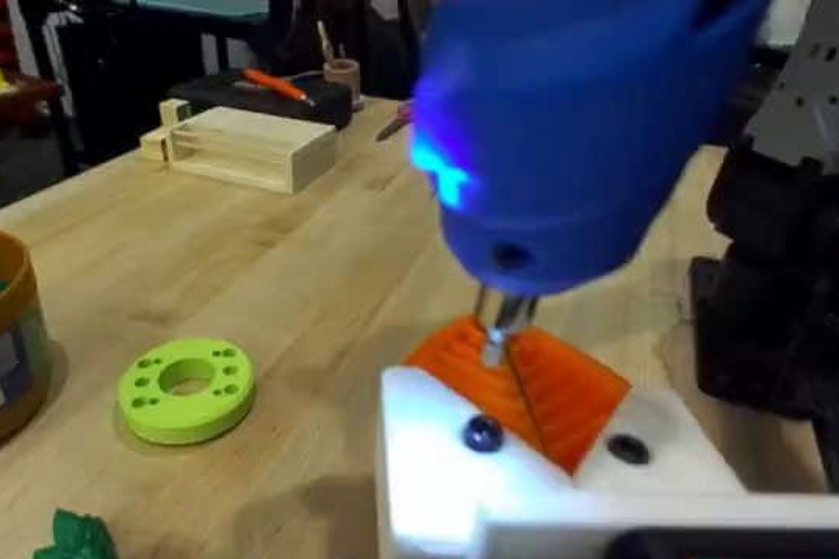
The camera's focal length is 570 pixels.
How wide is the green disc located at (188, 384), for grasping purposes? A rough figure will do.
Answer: 9 cm.
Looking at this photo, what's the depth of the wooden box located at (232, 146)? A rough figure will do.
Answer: 70 cm.
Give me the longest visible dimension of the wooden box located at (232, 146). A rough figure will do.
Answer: 21 cm.
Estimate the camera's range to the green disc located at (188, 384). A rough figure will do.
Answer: 40 cm.
